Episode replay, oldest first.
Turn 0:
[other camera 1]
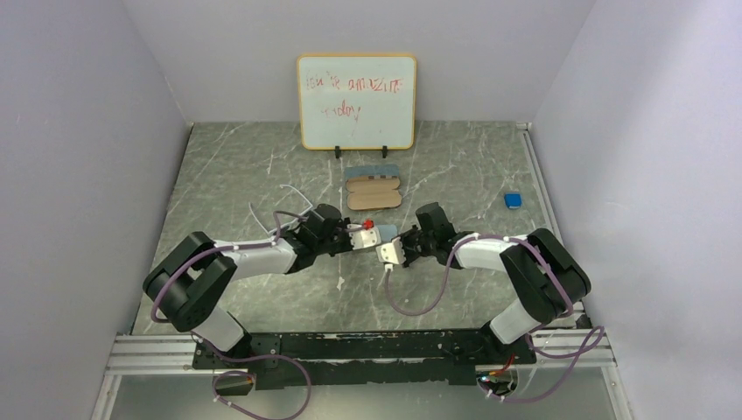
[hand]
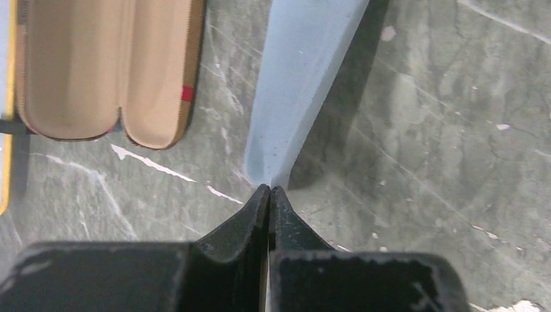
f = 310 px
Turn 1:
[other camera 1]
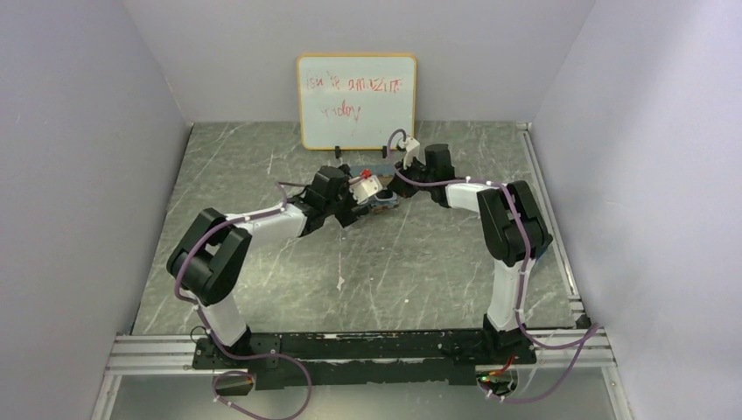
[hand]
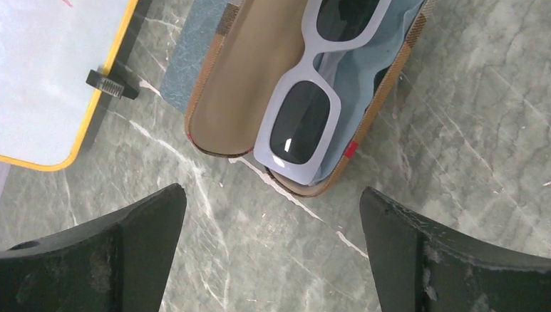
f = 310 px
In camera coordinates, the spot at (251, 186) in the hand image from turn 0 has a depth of 0.201 metres.
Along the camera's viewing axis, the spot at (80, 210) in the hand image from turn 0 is 0.303 metres out.
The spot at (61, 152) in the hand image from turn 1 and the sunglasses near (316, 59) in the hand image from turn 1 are 0.267 metres apart.
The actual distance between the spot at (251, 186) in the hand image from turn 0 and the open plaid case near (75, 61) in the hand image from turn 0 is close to 0.149 metres.
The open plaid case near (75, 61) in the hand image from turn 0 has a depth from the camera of 0.212 metres.
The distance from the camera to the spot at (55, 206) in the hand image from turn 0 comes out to 0.326 metres.
